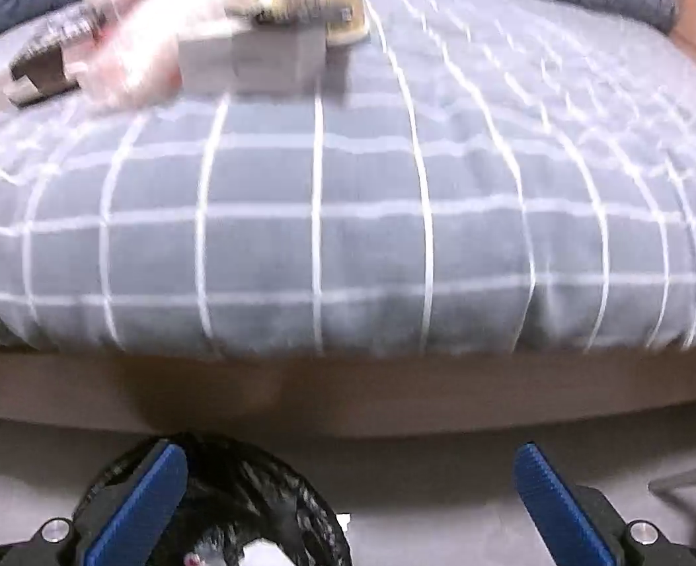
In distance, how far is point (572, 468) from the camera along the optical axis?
57.0 centimetres

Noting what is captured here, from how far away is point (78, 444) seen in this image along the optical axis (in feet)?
1.851

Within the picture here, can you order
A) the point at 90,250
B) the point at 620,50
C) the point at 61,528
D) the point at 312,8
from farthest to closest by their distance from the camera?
1. the point at 620,50
2. the point at 312,8
3. the point at 90,250
4. the point at 61,528

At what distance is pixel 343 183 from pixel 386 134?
0.131 feet

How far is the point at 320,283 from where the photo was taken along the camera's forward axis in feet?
0.559

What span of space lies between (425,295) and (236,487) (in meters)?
0.350

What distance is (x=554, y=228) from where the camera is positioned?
0.575ft

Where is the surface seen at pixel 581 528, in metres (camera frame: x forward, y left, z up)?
(0.063, -0.049, -0.049)

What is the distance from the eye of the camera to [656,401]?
14.08 inches

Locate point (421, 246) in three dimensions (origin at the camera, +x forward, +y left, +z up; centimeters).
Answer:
(17.1, -3.1, 1.6)

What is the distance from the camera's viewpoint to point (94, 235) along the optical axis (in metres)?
0.161

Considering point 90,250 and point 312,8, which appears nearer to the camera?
point 90,250

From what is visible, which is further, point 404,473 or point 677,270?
point 404,473

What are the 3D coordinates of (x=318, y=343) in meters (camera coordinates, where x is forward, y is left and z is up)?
(0.181, 0.013, -0.027)

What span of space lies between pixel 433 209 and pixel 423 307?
0.141 feet

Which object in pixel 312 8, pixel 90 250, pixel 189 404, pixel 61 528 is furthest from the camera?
pixel 189 404

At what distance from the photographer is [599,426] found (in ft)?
2.028

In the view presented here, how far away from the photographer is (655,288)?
178 mm

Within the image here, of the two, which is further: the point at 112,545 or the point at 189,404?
the point at 189,404

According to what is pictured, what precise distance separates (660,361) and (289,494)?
36.3 centimetres

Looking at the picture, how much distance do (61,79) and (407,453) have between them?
2.129 ft

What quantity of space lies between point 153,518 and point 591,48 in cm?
59.4

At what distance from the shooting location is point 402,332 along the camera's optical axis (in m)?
0.180
